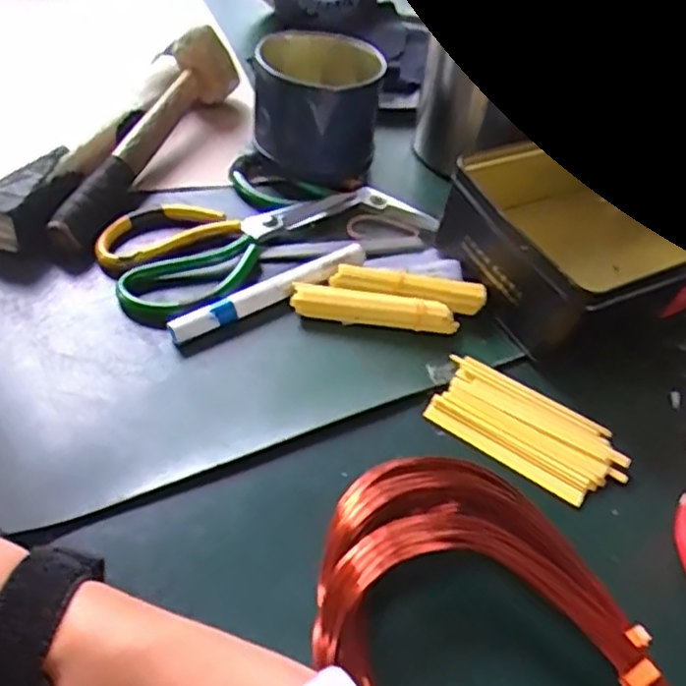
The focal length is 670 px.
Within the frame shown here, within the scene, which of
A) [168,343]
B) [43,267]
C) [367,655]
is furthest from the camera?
[43,267]

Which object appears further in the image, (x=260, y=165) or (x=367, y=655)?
(x=260, y=165)

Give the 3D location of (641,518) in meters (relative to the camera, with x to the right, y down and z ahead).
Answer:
(0.161, 0.095, 0.362)

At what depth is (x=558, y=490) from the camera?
0.37 metres

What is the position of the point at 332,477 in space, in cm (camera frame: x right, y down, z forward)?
(-0.6, 7.3, 36.6)

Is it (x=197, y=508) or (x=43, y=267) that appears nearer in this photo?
(x=197, y=508)

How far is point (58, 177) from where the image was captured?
0.48 metres

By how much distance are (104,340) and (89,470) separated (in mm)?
96

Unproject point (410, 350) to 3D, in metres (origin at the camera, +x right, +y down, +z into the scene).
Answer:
(0.043, 0.005, 0.429)

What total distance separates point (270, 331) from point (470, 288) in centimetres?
13.5

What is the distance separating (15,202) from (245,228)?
15.5 centimetres

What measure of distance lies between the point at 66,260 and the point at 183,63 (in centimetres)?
23.1

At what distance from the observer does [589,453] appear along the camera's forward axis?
0.38 metres

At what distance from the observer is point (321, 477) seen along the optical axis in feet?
1.20

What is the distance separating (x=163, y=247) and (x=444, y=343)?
0.21 metres

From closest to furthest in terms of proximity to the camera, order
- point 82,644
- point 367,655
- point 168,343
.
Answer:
point 82,644, point 367,655, point 168,343

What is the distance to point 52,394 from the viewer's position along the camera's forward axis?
38.6 cm

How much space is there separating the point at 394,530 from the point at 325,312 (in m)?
0.17

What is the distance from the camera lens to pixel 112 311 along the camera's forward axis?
441mm

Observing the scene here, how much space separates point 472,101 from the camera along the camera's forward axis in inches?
21.44

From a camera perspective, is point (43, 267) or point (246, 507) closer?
point (246, 507)

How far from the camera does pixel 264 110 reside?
1.730 ft

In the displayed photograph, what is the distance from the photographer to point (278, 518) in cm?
35.1
